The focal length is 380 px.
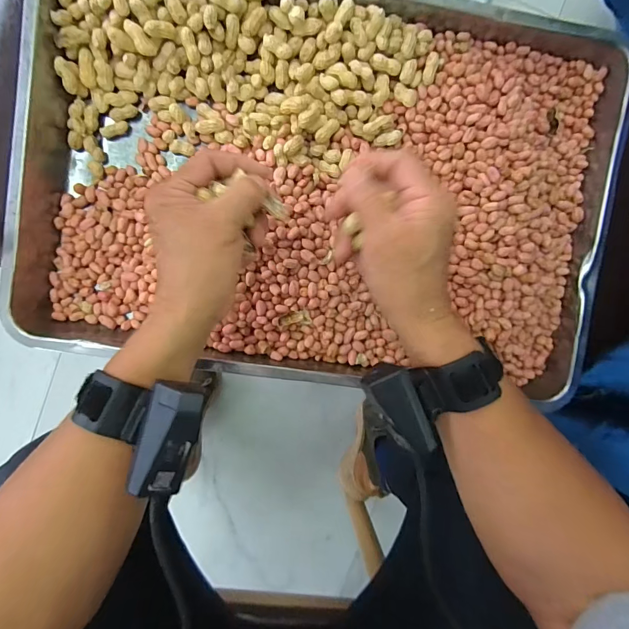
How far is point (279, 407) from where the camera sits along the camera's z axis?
891mm

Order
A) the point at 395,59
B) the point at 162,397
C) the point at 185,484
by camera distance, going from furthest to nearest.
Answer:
the point at 185,484 > the point at 395,59 > the point at 162,397

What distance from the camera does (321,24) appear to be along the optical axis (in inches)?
14.12

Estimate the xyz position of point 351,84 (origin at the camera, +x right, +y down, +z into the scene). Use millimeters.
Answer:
(37, -237, 372)

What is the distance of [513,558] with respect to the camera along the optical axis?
296 mm

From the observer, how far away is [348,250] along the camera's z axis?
29.6cm

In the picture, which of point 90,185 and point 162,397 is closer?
point 162,397

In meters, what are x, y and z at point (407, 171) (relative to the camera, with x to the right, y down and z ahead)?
(0.066, -0.105, 0.270)

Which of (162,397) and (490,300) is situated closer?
(162,397)

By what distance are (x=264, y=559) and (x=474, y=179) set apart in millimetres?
923

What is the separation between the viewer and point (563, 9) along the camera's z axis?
2.699 feet

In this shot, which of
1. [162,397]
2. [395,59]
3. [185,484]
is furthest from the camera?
[185,484]

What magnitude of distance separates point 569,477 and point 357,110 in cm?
36.8

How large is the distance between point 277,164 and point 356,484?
61.7cm

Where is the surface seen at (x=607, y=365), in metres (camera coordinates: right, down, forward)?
(0.308, 0.052, 0.413)

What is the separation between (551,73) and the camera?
1.290 ft

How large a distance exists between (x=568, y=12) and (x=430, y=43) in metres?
0.760

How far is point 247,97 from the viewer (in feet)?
1.246

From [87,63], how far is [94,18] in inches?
1.58

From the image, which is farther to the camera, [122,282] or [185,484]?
[185,484]

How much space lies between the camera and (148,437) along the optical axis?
234 millimetres

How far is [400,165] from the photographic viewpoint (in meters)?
0.271

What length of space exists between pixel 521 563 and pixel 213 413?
0.668 m
